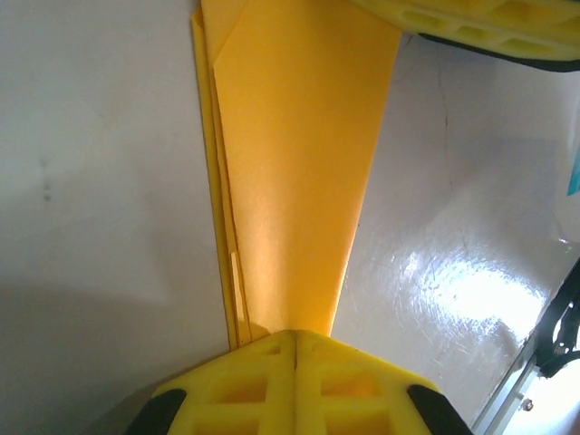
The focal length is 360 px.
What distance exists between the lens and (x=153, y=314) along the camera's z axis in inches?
2.78

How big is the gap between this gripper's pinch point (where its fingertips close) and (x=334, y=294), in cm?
1.9

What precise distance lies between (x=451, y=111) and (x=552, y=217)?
15.9 centimetres

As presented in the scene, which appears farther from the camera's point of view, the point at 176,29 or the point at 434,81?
the point at 434,81

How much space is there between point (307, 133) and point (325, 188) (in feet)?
0.05

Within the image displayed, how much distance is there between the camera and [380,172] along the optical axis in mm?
105

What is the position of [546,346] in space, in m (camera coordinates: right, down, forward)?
(0.208, 0.105, 0.286)

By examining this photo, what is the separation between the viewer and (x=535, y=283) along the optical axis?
238mm

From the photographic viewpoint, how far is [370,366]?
71 millimetres

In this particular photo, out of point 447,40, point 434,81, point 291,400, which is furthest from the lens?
point 434,81

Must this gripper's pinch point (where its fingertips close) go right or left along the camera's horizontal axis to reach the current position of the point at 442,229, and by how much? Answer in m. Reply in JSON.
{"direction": "right", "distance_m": 0.058}

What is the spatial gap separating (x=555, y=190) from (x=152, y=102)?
245 millimetres

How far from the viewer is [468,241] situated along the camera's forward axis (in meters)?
0.16

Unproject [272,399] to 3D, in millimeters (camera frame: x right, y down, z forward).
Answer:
(-3, 31, 60)

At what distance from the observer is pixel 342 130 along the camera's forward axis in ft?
0.30

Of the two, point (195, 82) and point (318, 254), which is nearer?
point (195, 82)

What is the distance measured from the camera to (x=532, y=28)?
0.07 m

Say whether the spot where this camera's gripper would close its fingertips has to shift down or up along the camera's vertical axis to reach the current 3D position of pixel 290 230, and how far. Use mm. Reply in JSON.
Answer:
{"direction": "up", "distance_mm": 32}

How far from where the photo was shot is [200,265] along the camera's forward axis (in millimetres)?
75

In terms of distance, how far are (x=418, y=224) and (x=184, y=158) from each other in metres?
0.09

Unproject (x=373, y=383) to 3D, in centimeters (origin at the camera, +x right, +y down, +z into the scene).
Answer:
(1.6, 3.2, 6.7)

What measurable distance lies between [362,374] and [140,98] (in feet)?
0.21

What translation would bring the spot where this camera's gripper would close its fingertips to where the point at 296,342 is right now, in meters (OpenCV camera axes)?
(0.000, -0.006, -0.011)

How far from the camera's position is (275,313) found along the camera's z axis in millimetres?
89

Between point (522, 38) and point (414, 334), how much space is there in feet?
0.36

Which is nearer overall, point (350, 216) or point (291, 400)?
point (291, 400)

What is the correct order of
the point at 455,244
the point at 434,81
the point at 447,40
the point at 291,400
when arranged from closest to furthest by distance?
the point at 291,400
the point at 447,40
the point at 434,81
the point at 455,244
